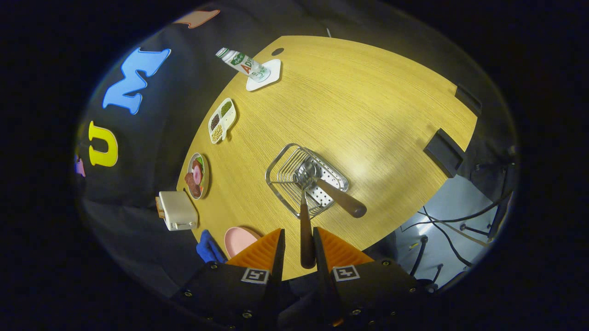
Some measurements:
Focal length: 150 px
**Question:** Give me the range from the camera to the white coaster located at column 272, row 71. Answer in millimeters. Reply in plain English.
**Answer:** Looks like 382 mm.

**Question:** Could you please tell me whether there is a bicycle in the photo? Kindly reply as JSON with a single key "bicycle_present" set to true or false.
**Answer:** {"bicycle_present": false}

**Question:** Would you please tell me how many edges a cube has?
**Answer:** 12 edges

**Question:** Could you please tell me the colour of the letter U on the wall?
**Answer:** The letter U is yellow.

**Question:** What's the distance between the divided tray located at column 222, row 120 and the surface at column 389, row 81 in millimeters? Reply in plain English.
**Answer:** They're about 528 mm apart.

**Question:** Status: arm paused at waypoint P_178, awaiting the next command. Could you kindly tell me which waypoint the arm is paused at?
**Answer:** P_178

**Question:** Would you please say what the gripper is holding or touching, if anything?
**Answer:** Possibly a brown-handled utensil

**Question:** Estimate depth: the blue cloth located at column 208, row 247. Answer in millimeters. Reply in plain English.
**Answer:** I'd estimate 407 mm.

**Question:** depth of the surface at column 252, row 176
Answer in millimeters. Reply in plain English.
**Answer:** 365 mm or so.

